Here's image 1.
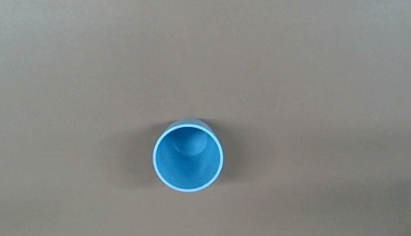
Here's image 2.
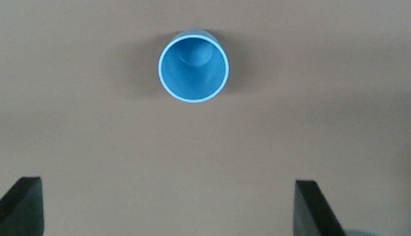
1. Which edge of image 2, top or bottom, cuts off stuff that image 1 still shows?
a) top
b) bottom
a
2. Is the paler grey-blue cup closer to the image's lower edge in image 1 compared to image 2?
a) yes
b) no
a
